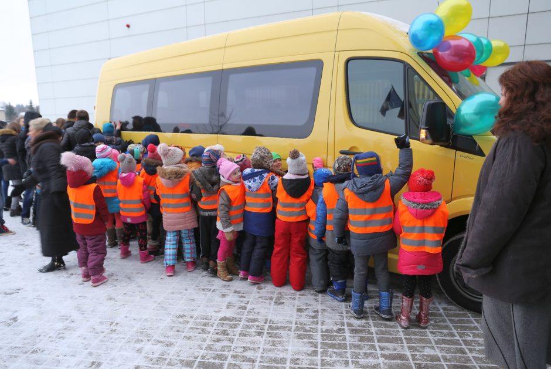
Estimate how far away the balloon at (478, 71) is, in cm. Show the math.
Opposite edges: (469, 68), (486, 68)
Real size ~ 22.1 cm
Apparent size = 486 - 469 = 17 px
Focal length ~ 370 px
Depth = focal length * real size / apparent size = 370 * 22.1 / 17 = 481.0 cm
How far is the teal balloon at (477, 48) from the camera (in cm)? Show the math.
Opposite edges: (463, 33), (477, 64)
Real size ~ 37.1 cm
Apparent size = sqrt((477 - 463)**2 + (64 - 33)**2) = 34 px
Depth = focal length * real size / apparent size = 370 * 37.1 / 34 = 403.7 cm
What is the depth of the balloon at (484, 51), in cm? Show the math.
Opposite edges: (485, 37), (481, 64)
Real size ~ 32.6 cm
Apparent size = sqrt((485 - 481)**2 + (64 - 37)**2) = 27 px
Depth = focal length * real size / apparent size = 370 * 32.6 / 27 = 446.7 cm
